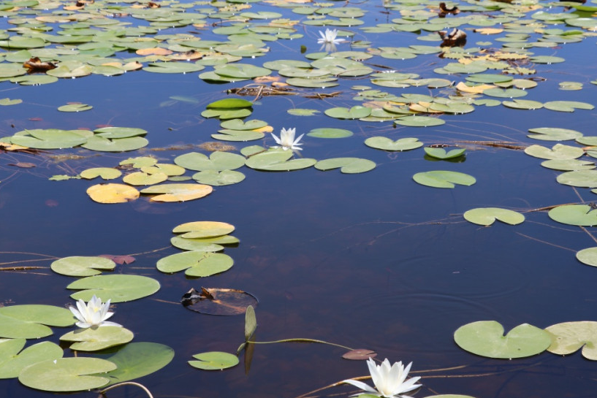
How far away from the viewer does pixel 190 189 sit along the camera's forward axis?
3.02 m

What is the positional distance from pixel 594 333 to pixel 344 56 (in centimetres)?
339

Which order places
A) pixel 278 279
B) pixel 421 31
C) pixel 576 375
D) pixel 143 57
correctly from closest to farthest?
pixel 576 375 < pixel 278 279 < pixel 143 57 < pixel 421 31

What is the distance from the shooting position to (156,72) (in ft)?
15.5

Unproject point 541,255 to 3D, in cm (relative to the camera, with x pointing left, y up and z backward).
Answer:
(-94, -22, -255)

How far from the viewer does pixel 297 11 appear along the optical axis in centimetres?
661

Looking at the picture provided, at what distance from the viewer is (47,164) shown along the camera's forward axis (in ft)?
10.9

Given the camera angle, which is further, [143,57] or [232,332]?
[143,57]

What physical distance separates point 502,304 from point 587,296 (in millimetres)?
311

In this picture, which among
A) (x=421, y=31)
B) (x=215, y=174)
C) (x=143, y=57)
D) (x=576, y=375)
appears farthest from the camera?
(x=421, y=31)

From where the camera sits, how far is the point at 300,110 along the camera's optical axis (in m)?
4.02

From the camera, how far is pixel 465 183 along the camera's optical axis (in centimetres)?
308

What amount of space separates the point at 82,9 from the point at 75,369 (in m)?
5.43

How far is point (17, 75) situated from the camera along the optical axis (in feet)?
15.0

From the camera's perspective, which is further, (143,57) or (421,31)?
(421,31)

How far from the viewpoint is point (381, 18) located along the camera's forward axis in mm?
6404

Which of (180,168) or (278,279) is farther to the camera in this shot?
(180,168)

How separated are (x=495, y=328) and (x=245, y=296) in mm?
830

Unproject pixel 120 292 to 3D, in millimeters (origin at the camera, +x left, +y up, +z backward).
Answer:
(603, -318, -2263)

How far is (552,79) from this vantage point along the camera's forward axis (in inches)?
182

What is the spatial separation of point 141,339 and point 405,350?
2.68 feet

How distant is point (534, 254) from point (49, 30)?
4.75m

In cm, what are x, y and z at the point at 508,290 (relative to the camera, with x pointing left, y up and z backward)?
(-74, -32, -233)
